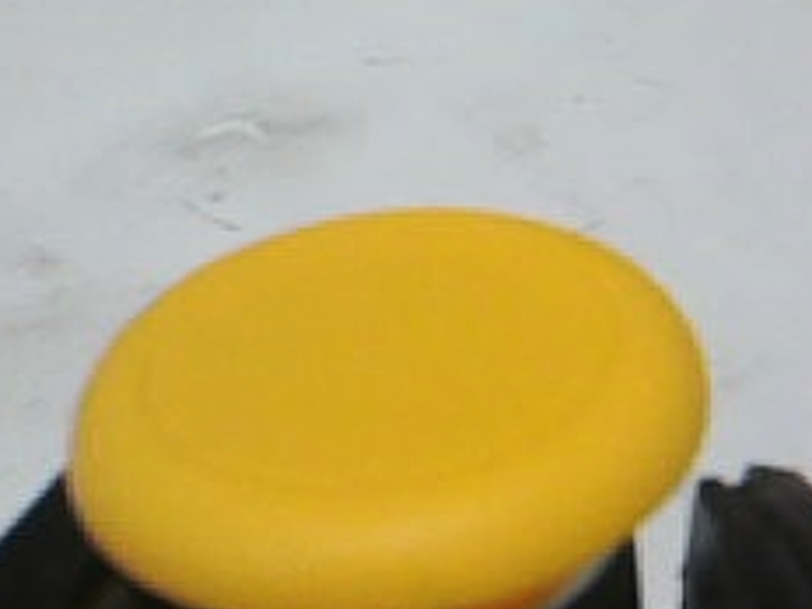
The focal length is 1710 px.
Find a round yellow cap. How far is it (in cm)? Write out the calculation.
Position in the image: (400, 418)
Edge pixels: (78, 425), (701, 425)
Span in pixels = 701 - 78 = 623 px
Actual span ≈ 3.6 cm
Distance from the camera = focal length × actual span / span in pixels = 1710 × 3.6 / 623 = 9.9 cm
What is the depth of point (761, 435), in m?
0.269
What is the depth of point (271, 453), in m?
0.096
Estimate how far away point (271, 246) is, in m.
0.114
